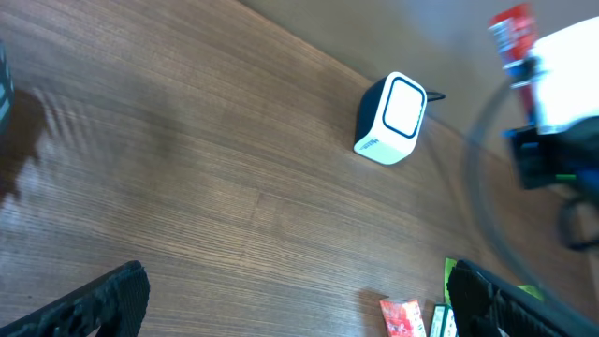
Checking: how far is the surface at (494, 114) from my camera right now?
23.6 inches

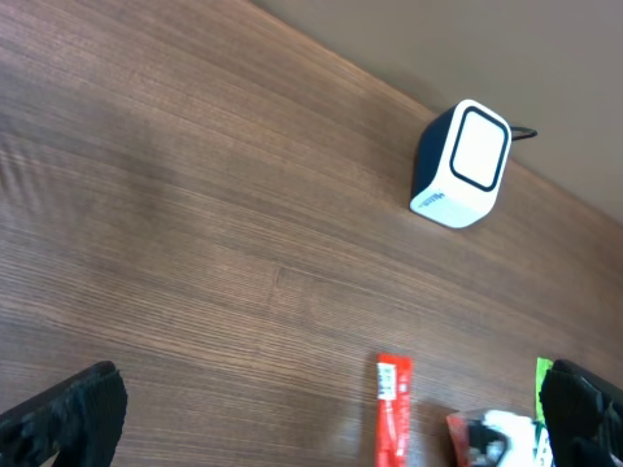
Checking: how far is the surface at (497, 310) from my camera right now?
20.1 inches

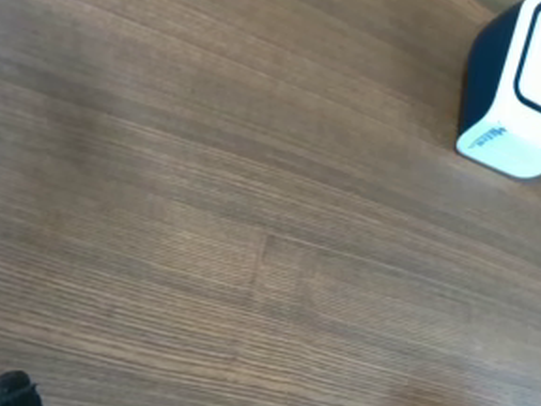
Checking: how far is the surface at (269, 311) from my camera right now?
15.1 inches

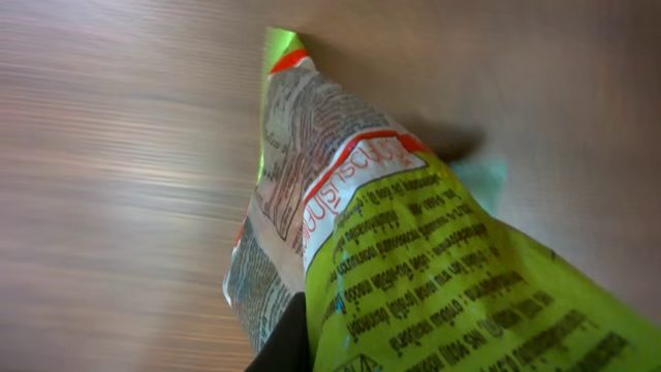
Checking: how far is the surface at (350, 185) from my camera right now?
3.0 inches

